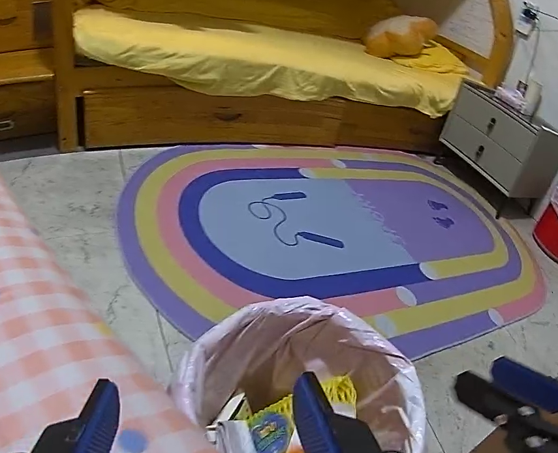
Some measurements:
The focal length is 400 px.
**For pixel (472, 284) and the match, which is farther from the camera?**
Not in view

**Locate the wooden bunk bed and estimate the distance from the camera (inches).**
(259, 47), 50.8 inches

**Work out how far pixel (220, 219) is from the camera's viewpoint. (in inches)**
40.3

**Where in the image do you see the grey bedside cabinet, and how far from the camera (in inches)?**
(498, 143), 57.5 inches

